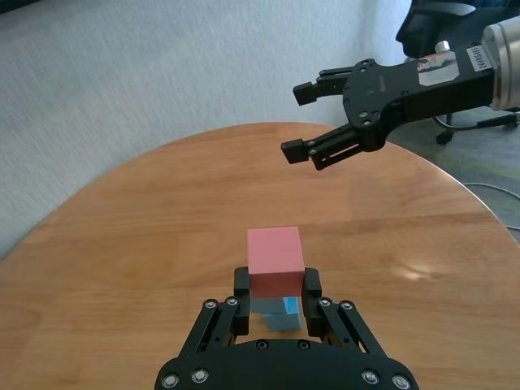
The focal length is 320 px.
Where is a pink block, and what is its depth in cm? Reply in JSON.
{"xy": [275, 256], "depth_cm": 17.7}
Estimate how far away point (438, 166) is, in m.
1.44
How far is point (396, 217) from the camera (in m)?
0.34
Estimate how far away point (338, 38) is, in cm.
116.4
